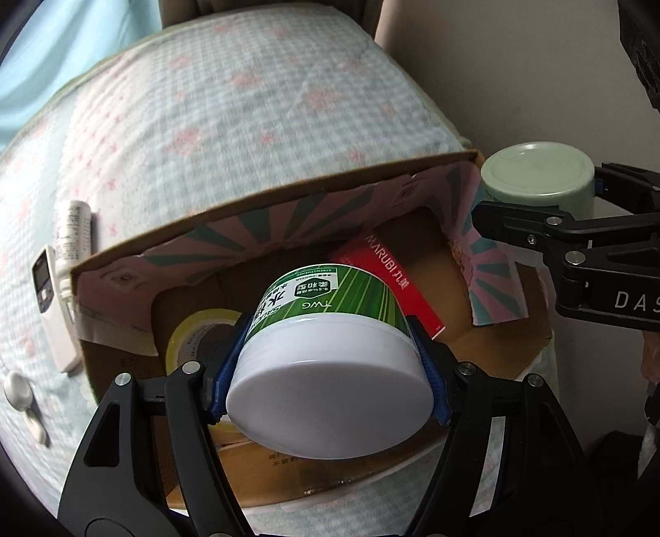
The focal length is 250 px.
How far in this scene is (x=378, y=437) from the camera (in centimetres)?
7.2

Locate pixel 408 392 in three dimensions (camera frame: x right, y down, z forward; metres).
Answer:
(0.023, 0.041, 0.065)

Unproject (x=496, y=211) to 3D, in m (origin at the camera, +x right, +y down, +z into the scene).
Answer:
(0.074, -0.019, 0.095)

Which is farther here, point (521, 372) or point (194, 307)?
point (194, 307)

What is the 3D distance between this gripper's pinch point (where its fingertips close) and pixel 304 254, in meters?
0.097

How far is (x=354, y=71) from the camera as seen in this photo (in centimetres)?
30.5

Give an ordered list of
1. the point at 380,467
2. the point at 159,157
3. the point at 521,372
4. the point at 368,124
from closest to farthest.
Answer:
the point at 380,467
the point at 521,372
the point at 159,157
the point at 368,124

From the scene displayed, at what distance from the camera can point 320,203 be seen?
15.5 cm

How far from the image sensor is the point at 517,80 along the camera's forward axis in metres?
0.286

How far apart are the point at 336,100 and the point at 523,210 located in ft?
0.902

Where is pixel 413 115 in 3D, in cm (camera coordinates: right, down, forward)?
(11.1, -18.5, 29.3)

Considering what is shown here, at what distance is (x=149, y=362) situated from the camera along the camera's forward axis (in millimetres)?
153

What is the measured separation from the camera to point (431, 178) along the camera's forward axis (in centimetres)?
17.8

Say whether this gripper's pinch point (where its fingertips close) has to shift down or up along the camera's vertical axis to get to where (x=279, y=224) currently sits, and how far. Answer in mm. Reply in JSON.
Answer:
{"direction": "up", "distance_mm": 54}

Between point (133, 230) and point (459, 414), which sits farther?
point (133, 230)

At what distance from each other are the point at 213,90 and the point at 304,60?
141 mm

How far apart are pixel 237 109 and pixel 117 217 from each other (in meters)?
0.187

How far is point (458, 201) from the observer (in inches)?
7.96

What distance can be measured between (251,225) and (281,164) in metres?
0.120

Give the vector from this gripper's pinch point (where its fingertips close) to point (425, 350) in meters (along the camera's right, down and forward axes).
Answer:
(0.034, 0.000, -0.048)

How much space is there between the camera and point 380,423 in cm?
6.9

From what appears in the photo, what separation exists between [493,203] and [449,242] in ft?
0.466

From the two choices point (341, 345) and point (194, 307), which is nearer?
point (341, 345)

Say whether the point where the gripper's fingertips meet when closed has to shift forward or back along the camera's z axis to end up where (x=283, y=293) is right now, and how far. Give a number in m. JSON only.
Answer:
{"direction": "back", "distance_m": 0.039}

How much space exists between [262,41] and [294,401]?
465 millimetres

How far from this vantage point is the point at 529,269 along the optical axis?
0.151m

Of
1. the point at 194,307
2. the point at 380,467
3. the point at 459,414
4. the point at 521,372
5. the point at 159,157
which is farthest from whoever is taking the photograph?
the point at 159,157
